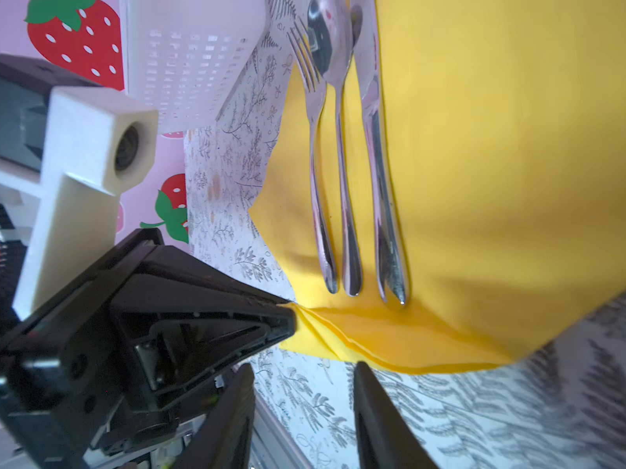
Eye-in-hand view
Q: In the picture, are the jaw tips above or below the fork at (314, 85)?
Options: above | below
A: below
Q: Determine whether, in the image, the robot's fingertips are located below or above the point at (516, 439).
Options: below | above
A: above
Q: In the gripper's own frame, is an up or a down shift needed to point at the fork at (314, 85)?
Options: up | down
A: up
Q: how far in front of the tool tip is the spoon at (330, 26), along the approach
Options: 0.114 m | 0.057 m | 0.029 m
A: 0.114 m
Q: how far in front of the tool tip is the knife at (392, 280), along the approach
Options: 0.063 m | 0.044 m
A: 0.044 m
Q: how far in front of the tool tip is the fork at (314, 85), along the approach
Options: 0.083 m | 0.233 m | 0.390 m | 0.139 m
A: 0.139 m
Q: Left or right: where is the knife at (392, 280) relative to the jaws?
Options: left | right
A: right
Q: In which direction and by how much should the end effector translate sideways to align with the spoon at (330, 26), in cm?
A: 1.6 cm right
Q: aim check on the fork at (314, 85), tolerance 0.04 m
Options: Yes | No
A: No
